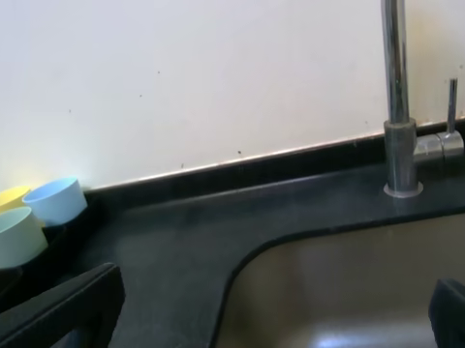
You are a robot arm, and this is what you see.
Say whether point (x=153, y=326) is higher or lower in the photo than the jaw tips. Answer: Point (x=153, y=326) is lower in the photo.
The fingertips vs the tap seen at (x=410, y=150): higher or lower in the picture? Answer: In the picture, the fingertips appear lower than the tap seen at (x=410, y=150).
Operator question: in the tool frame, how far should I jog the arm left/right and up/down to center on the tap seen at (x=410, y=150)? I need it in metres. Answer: Move 0.153 metres right and 0.073 metres down.
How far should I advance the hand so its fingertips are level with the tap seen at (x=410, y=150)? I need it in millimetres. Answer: 279 millimetres ahead.
